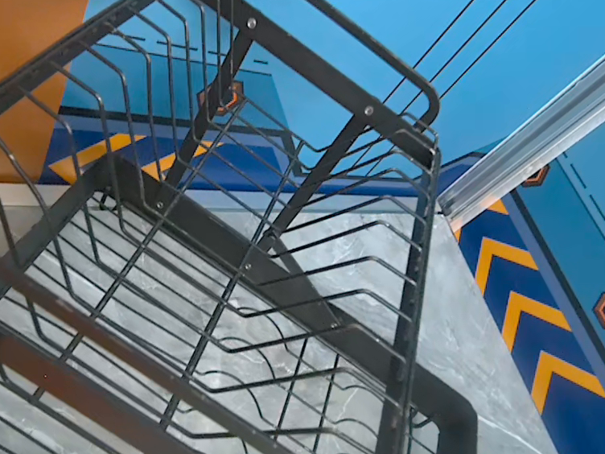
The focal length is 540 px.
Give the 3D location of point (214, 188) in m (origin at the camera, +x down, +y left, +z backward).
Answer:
(-0.038, 0.098, -0.580)

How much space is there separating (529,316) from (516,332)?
0.098 ft

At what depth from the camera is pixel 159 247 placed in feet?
1.628

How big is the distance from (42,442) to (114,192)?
0.220 m

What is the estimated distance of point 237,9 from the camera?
35.5 centimetres

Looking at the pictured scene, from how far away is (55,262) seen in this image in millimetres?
431

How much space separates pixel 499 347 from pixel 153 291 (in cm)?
45.8

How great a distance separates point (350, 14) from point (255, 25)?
13.3 cm

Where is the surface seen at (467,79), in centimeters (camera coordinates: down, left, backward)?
(-14.8, -17.4, -60.7)

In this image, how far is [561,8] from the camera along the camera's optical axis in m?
0.561

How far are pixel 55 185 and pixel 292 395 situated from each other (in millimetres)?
283

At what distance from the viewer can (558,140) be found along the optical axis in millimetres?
724

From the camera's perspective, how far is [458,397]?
1.778ft

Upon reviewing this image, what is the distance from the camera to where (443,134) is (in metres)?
0.691

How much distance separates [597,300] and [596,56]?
0.274 meters

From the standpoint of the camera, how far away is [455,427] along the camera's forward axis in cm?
53.6

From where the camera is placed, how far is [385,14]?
47.8 cm

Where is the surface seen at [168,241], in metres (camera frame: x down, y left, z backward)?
(0.013, 0.130, -0.505)
